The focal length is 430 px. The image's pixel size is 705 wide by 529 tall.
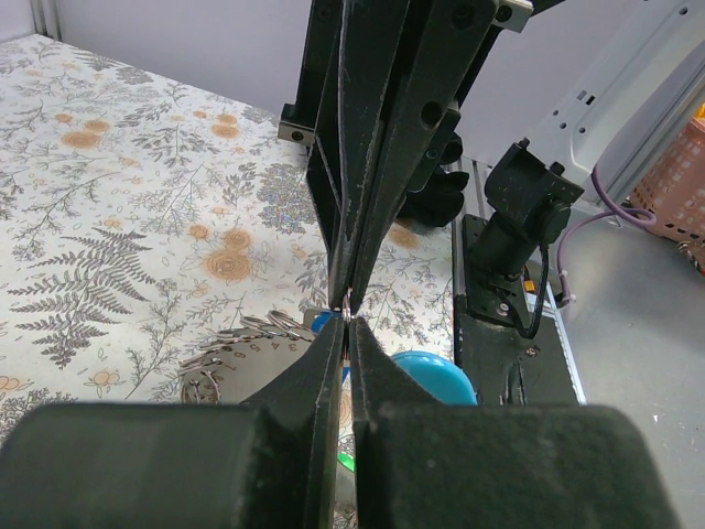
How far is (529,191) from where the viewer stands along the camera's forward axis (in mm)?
425

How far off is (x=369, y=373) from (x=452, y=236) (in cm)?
49.8

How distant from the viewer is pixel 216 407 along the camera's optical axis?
0.034 metres

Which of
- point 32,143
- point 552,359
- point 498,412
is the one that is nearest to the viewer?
point 498,412

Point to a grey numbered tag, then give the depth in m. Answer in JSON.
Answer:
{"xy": [237, 369], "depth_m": 0.163}

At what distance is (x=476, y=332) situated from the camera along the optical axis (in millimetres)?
440

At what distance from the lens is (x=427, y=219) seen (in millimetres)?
560

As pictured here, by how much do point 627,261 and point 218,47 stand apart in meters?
0.734

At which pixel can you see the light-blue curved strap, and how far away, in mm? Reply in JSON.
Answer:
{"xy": [435, 375], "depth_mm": 160}

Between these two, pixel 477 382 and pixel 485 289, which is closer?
pixel 477 382

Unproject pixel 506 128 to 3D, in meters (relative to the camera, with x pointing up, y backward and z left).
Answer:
(0.244, -0.734, -0.260)

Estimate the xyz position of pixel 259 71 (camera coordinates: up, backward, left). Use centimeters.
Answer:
(33.5, -71.7, 16.1)

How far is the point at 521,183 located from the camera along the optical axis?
43.2cm

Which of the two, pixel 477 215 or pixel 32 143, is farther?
pixel 477 215

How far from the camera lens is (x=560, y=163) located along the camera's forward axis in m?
0.407

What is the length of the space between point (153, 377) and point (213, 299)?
0.090 metres

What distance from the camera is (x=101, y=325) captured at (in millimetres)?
332

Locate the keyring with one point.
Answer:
(346, 310)

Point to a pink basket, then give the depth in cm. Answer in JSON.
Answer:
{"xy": [673, 187], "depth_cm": 67.9}

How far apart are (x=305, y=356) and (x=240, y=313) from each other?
0.944 feet

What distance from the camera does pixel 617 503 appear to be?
3.0 centimetres
